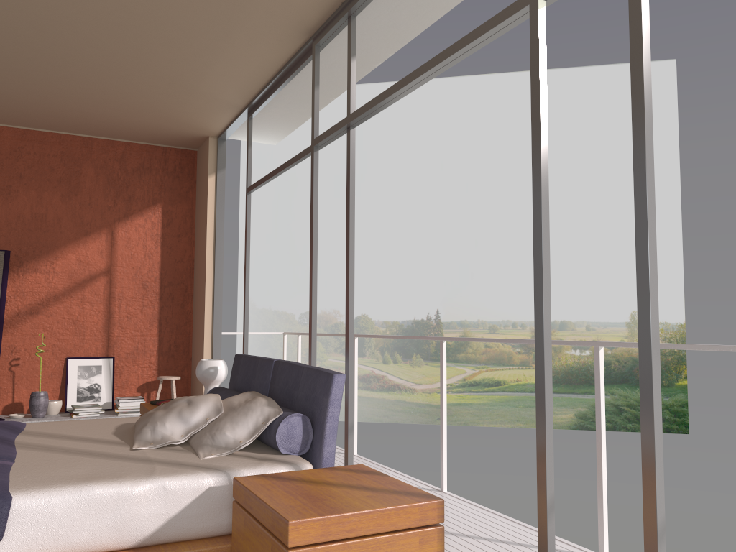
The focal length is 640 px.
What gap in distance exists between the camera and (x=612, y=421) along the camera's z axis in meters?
21.4

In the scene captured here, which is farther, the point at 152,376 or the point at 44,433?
the point at 152,376

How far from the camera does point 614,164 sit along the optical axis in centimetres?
2208

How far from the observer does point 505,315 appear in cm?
2249

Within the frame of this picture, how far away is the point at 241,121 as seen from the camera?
243 inches

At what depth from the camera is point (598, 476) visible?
3013mm

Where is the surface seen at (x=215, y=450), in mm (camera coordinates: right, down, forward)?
(-684, 785, 2870)

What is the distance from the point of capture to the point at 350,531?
201 centimetres

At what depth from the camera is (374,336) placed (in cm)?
509

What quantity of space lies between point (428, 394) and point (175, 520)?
20.9 metres

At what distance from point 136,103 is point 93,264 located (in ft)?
6.20

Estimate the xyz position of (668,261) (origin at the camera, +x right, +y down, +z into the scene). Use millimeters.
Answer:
(10127, -472, 21460)

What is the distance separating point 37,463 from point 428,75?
8.14 feet

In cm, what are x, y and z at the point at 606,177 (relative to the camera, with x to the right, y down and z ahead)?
(827, -343, 2212)

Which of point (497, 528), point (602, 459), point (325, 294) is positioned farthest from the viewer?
point (325, 294)

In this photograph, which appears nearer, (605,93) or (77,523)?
(77,523)

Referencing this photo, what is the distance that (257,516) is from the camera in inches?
85.9

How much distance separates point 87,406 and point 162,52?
352cm

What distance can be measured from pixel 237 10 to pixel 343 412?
2053 cm

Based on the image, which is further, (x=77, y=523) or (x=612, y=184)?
(x=612, y=184)

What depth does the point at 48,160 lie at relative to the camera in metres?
6.57

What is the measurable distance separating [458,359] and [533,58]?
821 inches

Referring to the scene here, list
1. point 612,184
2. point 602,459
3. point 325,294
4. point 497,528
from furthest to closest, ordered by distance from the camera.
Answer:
point 325,294
point 612,184
point 497,528
point 602,459
